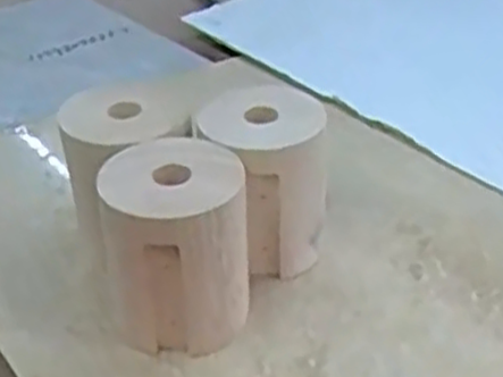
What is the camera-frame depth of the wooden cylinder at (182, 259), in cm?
48.2
